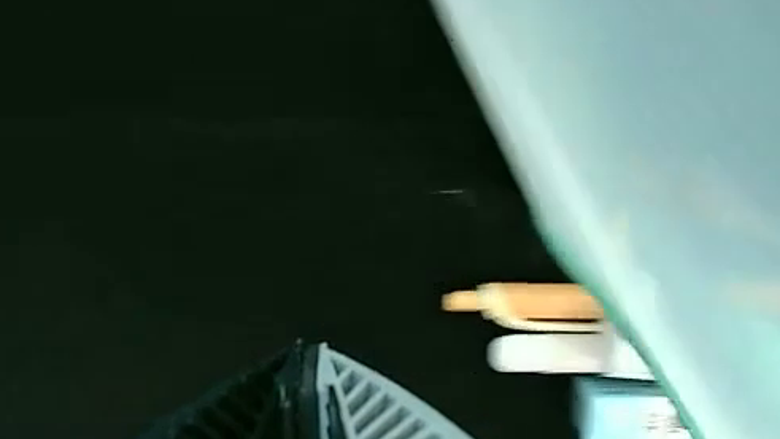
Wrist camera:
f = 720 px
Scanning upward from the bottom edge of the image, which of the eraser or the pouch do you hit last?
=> The pouch
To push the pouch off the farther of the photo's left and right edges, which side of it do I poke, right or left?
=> Right
